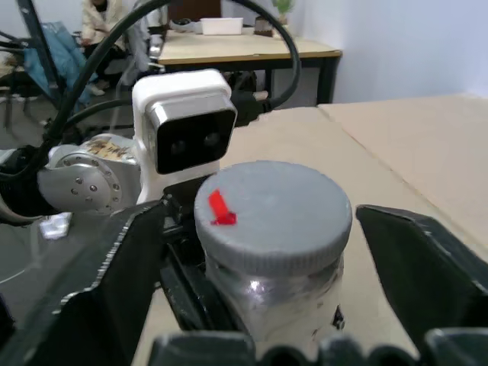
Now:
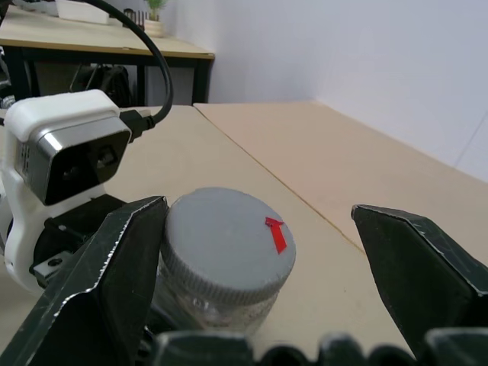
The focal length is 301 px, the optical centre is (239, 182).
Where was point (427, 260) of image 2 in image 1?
on the gripper
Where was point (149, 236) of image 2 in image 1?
on the gripper
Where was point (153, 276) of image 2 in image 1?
on the gripper
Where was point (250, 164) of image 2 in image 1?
[372, 165]
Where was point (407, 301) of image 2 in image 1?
on the gripper
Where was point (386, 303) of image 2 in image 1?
on the gripper
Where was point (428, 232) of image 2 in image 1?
on the gripper
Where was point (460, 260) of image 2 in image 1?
on the gripper
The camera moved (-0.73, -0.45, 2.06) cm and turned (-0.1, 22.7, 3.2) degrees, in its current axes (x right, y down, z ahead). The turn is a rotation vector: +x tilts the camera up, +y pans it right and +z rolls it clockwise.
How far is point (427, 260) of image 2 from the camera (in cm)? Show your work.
Same point in image 1: it moves with the camera, so can't triangulate
Estimated depth ≈ 6.7 cm
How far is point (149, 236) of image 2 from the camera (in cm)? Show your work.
Same point in image 1: it moves with the camera, so can't triangulate
Estimated depth ≈ 8.6 cm
